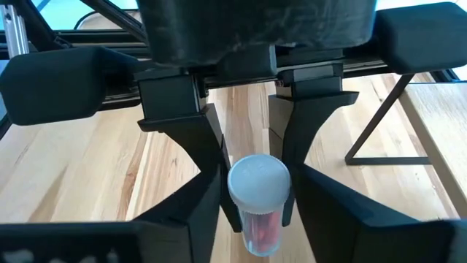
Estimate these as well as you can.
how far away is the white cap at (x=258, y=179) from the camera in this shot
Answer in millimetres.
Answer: 98 millimetres
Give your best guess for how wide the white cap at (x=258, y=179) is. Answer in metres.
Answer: 0.025 metres
